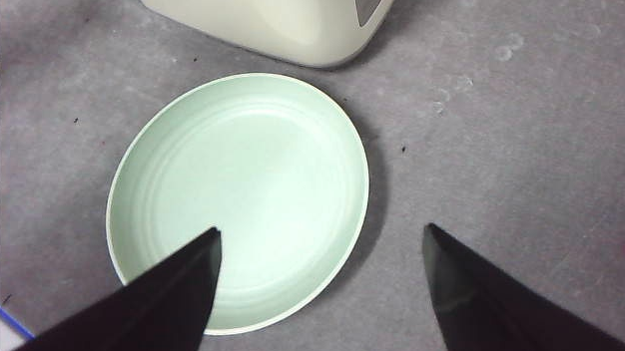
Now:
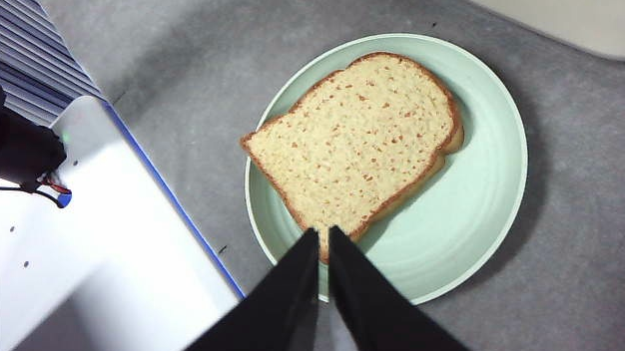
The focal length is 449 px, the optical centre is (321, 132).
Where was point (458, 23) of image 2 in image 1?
[214, 56]
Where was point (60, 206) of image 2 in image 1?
out of view
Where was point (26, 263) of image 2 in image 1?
out of view
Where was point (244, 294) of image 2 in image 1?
[34, 336]
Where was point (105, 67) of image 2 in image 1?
out of view
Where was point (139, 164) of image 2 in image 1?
out of view
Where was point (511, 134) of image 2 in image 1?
[258, 134]
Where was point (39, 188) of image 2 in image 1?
out of view
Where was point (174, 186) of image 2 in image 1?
out of view
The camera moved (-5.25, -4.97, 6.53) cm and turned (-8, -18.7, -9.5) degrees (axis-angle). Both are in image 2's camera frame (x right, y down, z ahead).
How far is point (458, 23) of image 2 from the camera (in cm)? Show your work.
In image 1: (214, 56)
Lens distortion: small
Corrected for the turn = (214, 56) rotated by (8, 18.7, 9.5) degrees = (381, -13)
Disparity in x = 381 - 458 = -77 px
Pixels from centre = 381 - 321 = 60 px
Depth = (focal length × move right - pixels from centre × move ahead) / disparity = (449 × (-5.25) - 60 × 6.53) / (-77) = (-2357.25 - 391.8) / (-77) = -2749.05 / (-77) = 35.7 cm
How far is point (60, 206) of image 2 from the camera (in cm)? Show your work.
In image 1: out of view, so can't triangulate
Estimated depth ≈ 45.0 cm
